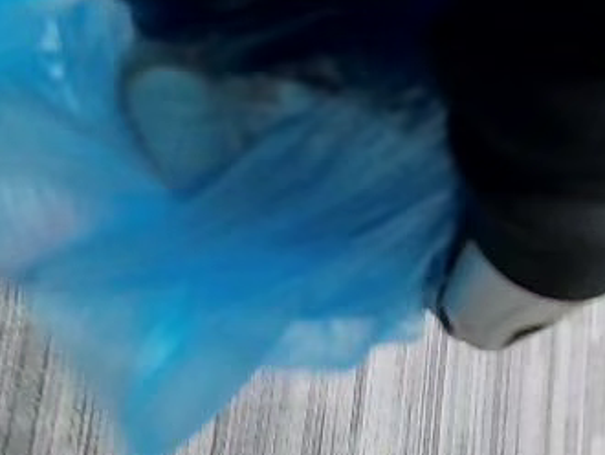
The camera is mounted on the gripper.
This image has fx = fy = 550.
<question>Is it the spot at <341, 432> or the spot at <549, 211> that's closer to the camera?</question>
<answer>The spot at <549, 211>, I think.</answer>
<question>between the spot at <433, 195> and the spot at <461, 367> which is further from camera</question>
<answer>The spot at <461, 367> is farther.</answer>
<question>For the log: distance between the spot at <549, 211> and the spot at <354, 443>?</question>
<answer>About 24.5 inches apart.</answer>
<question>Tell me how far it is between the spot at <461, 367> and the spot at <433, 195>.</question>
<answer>Approximately 26.3 inches.</answer>
